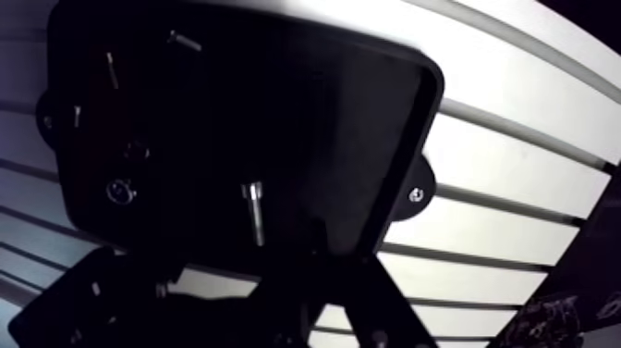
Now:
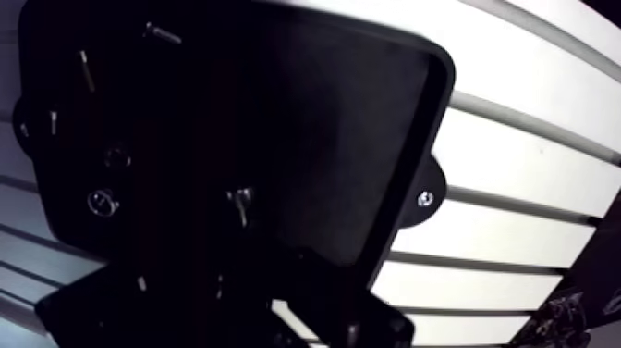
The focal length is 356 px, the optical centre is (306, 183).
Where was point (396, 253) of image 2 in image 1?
[388, 244]
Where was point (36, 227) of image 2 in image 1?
[52, 213]
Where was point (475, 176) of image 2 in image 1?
[463, 176]
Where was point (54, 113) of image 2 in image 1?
[77, 107]
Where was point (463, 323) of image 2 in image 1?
[452, 314]
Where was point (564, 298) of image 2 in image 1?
[558, 301]
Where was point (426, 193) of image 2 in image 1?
[417, 190]
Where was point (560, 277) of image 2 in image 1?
[545, 274]
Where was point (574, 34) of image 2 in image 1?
[558, 48]
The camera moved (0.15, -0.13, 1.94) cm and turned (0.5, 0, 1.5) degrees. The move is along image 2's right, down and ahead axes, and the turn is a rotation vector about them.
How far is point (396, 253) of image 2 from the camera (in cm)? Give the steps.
Match in image 1: (388, 244)
Lens distortion: small
Without the rotation = (388, 244) rotated by (-0.5, 0, -1.5) degrees = (390, 245)
Parallax in y = 245 - 253 = -8 px, too small to triangulate
Depth ≈ 20.8 cm
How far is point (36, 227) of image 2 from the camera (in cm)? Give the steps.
Match in image 1: (52, 213)
Lens distortion: too large to triangulate
Depth ≈ 20.1 cm
